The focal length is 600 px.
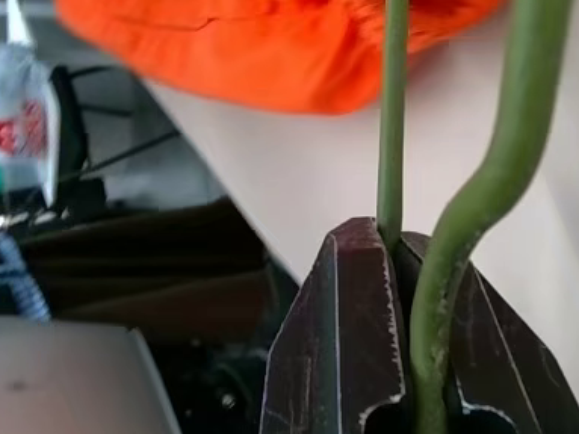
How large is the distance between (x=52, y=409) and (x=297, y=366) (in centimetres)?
28.5

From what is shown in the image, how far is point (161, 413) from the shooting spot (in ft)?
1.101

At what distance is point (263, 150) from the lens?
0.864 ft

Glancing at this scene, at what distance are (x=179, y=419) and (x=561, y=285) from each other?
0.251 metres

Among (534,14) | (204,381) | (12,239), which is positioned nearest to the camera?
(534,14)

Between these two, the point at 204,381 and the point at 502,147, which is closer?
the point at 502,147

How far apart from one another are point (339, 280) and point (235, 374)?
31.6cm

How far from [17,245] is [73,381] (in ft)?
1.723

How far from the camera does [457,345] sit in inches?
2.43

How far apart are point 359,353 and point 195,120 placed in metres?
0.245

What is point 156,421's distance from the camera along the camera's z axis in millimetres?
331

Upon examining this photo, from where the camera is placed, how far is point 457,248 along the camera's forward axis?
0.188 feet

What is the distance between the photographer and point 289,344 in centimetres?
6.9

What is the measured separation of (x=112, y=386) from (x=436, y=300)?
0.304m

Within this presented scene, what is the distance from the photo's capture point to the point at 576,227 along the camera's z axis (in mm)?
143

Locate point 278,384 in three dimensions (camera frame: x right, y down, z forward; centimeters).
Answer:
(-0.1, 1.8, 6.5)

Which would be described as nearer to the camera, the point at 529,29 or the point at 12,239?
the point at 529,29

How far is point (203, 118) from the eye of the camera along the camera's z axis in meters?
0.288

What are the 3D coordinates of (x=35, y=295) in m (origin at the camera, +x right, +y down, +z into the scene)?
(-0.291, 0.091, 0.716)

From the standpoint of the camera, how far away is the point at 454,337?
2.46 inches

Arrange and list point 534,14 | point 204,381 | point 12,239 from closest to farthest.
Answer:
point 534,14
point 204,381
point 12,239

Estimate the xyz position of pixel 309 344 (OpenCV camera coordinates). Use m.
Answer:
(0.002, 0.014, 0.066)

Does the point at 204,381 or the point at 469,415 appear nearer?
the point at 469,415
